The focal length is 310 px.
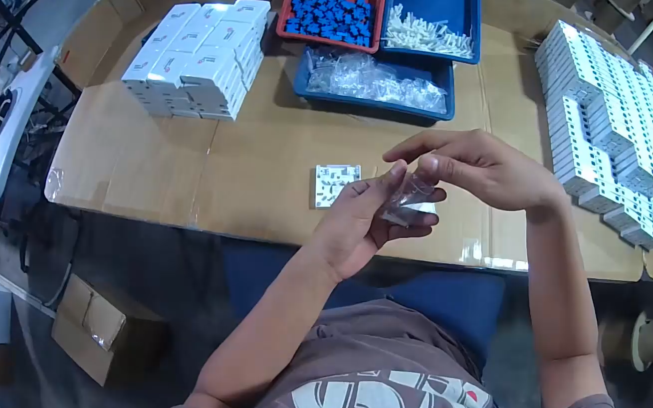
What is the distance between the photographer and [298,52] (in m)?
0.706

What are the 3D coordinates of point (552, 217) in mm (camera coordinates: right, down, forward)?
(221, 9, 243)

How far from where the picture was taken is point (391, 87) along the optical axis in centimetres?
63.0

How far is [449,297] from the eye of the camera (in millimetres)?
518

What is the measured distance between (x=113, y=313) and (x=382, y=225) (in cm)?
105.3

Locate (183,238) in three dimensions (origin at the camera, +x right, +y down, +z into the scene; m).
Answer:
(-0.671, 0.152, 1.326)

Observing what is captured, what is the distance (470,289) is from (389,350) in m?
0.308

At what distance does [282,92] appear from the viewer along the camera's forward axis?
2.205 ft

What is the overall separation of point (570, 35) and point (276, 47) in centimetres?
79.8

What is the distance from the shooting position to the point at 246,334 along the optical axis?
1.065 ft

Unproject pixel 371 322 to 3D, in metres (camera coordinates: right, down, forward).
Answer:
(0.062, 0.164, 0.402)

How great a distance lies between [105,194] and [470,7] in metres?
1.019

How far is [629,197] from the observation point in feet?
1.579

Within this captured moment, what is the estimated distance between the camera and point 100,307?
34.36 inches

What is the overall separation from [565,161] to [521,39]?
1.512 feet

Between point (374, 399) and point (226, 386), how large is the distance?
0.194 metres

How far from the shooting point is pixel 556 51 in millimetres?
597

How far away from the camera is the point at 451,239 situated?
55.9 cm
